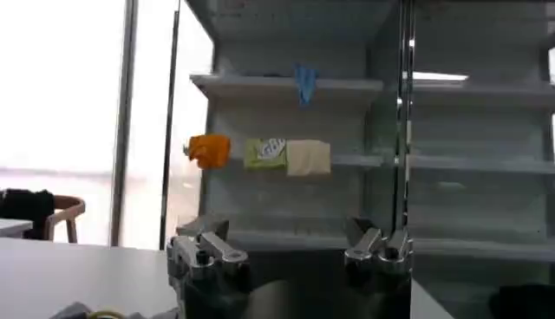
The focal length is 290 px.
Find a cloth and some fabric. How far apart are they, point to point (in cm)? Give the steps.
Cloth: pixel (309, 152), depth ≈ 126.1 cm
Fabric: pixel (264, 151), depth ≈ 127.2 cm
Difference across the image ≈ 19.4 cm
Depth difference = 127.2 − 126.1 = 1.1 cm
Total distance = √(difference across the image² + depth difference²) = √(19.4² + 1.1²) = 19.4 cm
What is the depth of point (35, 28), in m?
2.058
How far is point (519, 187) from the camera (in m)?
1.254
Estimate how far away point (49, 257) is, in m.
0.656
